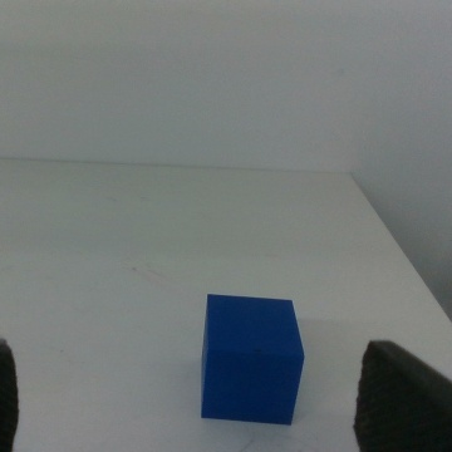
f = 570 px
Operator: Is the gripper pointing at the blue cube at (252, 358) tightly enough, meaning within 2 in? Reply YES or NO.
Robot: NO
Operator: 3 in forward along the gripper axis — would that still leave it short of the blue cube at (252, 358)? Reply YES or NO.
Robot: YES
